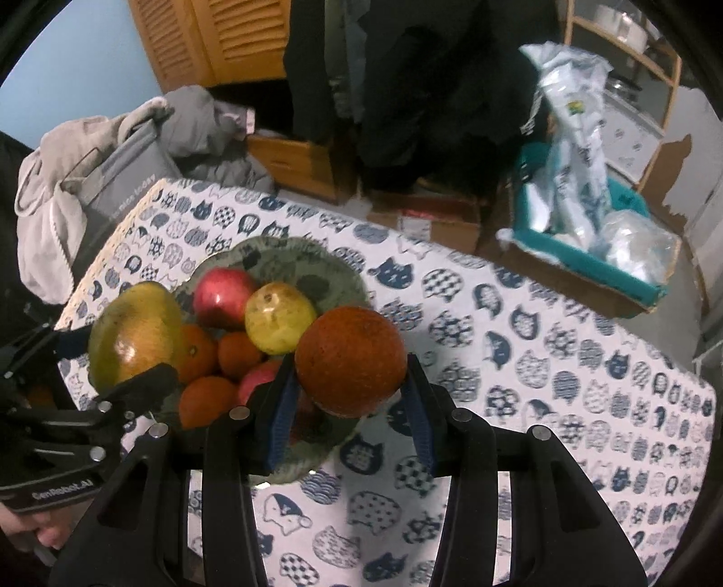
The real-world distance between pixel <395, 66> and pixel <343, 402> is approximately 43.1 centimeters.
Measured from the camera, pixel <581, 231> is 33.6 centimeters away.
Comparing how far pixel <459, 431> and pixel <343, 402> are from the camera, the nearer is pixel <459, 431>.
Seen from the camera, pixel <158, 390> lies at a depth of 11.0 centimeters.
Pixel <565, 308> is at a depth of 23.8 centimeters.
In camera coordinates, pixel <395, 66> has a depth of 30.6 centimeters.
